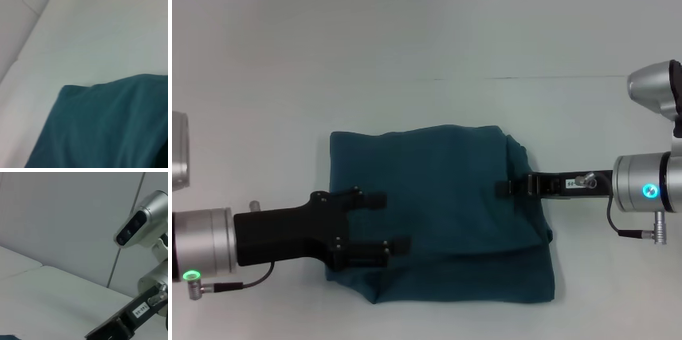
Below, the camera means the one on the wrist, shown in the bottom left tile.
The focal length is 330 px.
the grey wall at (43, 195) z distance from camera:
0.896m
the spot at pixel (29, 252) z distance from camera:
0.927m
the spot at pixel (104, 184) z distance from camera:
0.839m
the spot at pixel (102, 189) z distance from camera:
0.842m
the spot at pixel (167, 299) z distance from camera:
0.406m
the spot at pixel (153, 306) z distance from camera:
0.391m
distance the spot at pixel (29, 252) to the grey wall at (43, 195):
0.167m
